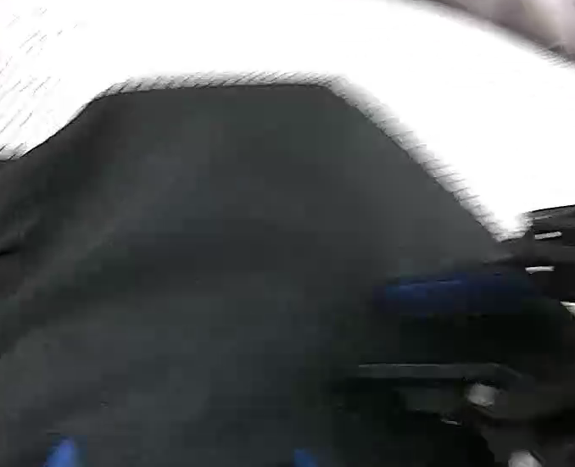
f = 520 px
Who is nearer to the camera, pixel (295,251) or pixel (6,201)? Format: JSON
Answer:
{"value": "pixel (6,201)"}
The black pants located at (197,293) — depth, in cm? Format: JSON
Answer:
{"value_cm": 17.4}
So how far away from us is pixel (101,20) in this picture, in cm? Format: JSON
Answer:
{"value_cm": 40.4}
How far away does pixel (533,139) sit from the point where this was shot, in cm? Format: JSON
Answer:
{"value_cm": 43.9}
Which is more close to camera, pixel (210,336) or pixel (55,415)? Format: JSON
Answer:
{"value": "pixel (55,415)"}
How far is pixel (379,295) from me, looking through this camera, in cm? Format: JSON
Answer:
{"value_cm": 19.7}
